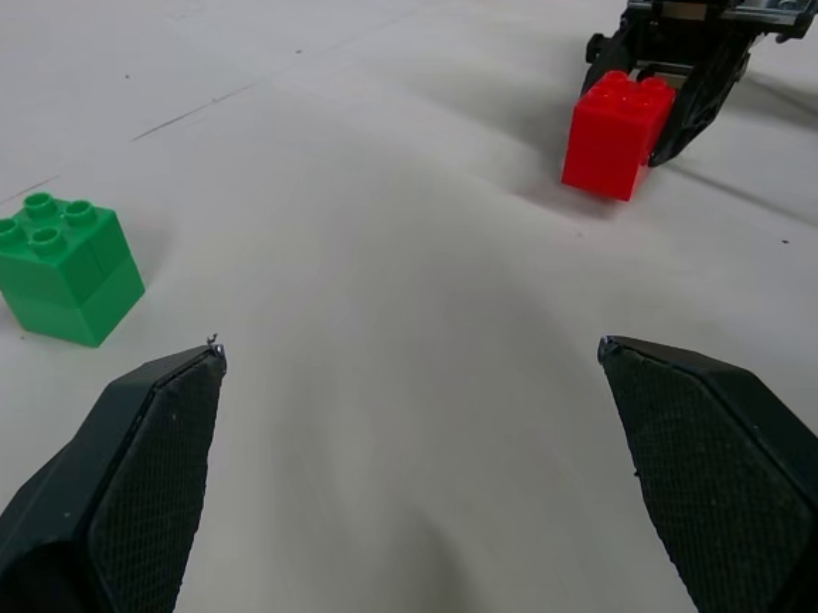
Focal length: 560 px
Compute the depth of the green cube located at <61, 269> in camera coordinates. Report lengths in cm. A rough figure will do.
19 cm
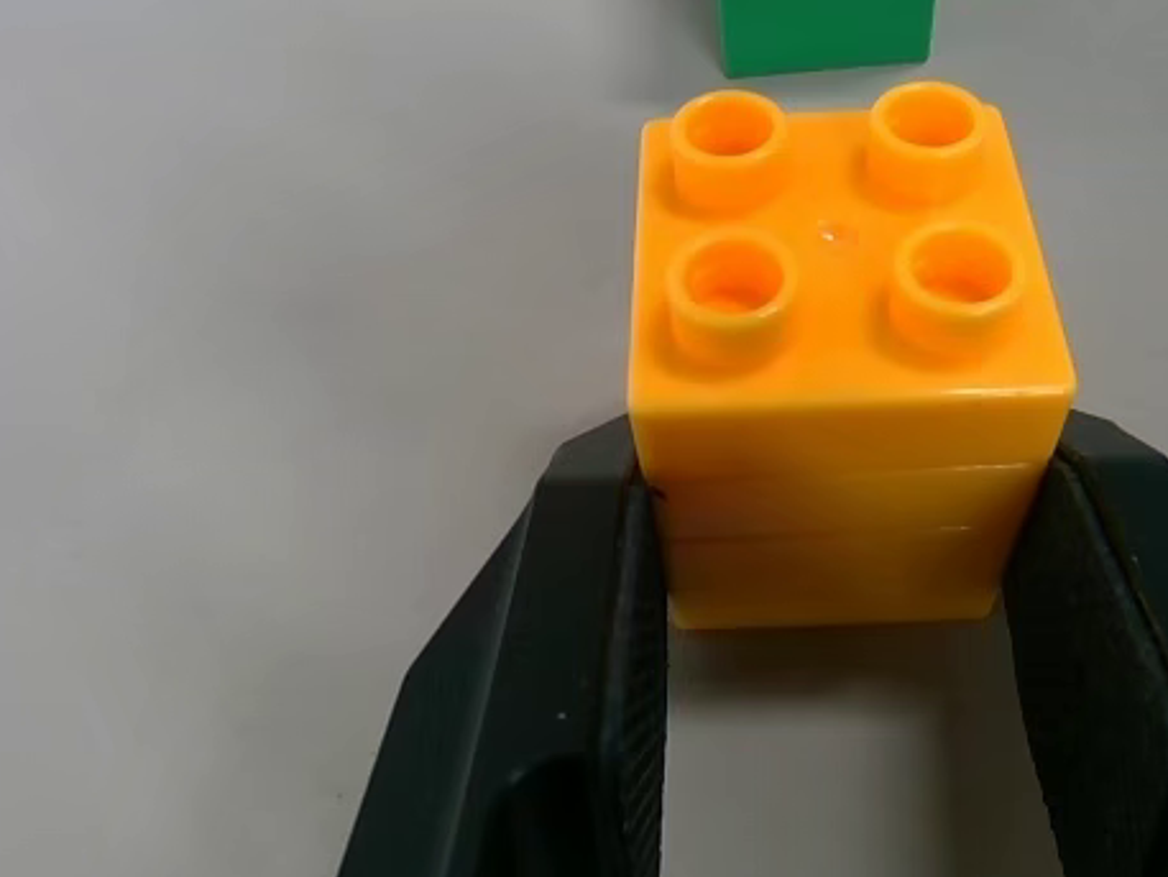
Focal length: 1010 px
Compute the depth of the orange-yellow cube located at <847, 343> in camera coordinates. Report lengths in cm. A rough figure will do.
8 cm
